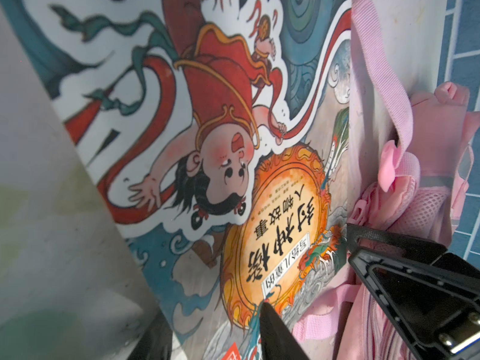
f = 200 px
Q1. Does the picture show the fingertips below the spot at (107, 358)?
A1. No.

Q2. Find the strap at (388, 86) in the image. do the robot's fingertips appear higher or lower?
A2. Lower.

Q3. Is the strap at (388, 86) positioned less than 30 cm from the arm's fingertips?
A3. Yes.

